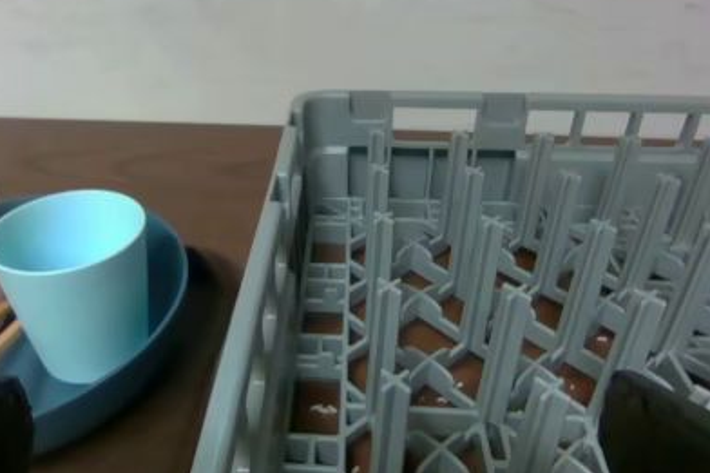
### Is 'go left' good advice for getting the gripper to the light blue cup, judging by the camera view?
yes

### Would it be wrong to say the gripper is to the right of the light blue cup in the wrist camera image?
no

